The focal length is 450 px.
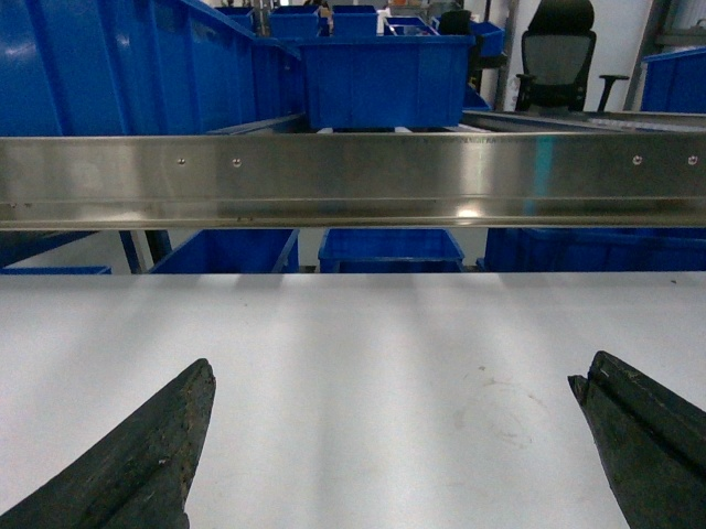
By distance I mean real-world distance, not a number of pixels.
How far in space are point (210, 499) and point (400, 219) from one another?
0.317 m

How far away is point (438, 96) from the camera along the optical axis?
92.6 centimetres

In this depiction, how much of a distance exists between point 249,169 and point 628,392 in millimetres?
427

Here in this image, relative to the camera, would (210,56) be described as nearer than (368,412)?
No

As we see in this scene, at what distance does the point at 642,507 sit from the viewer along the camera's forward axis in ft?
0.284

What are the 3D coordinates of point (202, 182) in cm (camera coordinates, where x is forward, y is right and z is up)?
(46.1, -16.6, 9.7)

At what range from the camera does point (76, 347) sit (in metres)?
0.444

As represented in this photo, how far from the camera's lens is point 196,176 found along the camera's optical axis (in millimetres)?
457

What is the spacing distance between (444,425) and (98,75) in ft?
1.508

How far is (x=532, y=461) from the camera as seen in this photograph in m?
0.329

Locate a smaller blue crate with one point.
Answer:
(386, 78)

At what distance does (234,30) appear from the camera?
26.93 inches

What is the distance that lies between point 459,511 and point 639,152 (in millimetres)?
394

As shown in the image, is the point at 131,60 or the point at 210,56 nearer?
the point at 131,60

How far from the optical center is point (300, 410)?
1.223 ft

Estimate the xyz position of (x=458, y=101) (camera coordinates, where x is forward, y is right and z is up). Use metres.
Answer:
(0.933, 0.198, 0.364)

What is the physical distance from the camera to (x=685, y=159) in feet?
1.512

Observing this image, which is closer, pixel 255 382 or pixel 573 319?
pixel 255 382

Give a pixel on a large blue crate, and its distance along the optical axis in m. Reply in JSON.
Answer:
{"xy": [122, 67], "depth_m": 0.431}
